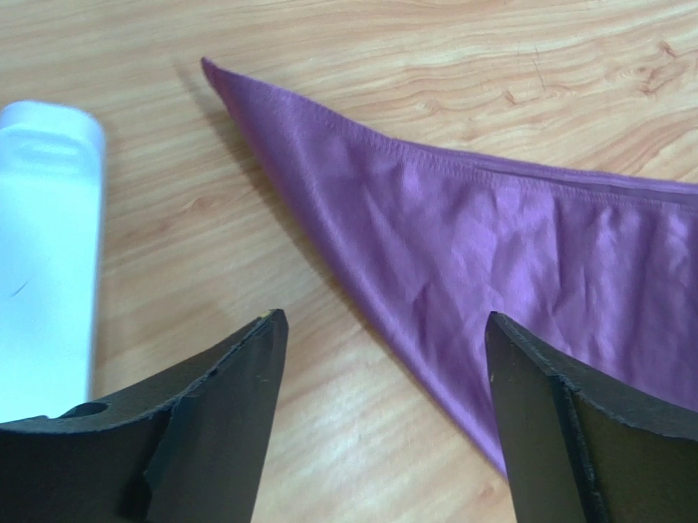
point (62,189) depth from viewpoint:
15.8 centimeters
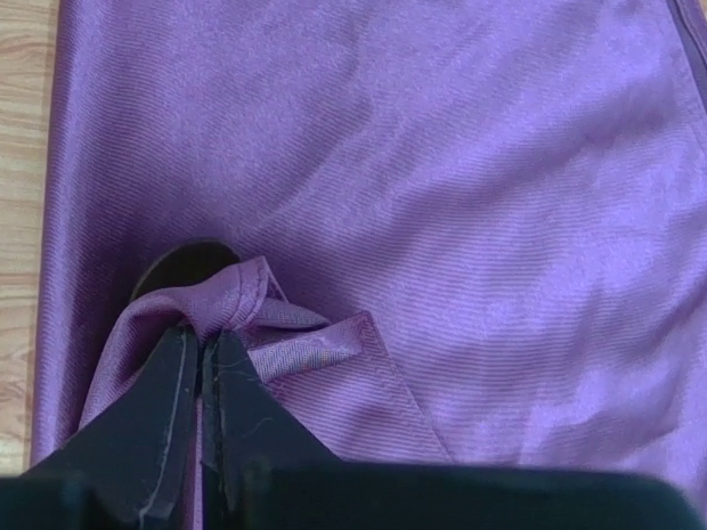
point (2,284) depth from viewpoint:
17.0 centimeters
